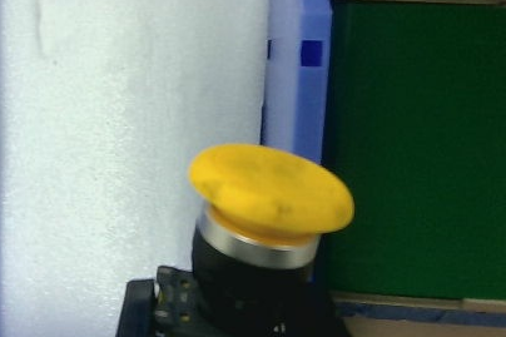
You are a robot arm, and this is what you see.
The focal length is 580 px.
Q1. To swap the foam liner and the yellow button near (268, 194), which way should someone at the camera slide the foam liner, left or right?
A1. right

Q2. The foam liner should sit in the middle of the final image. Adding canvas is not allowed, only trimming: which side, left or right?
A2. right

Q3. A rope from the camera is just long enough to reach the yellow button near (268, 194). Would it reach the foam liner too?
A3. no

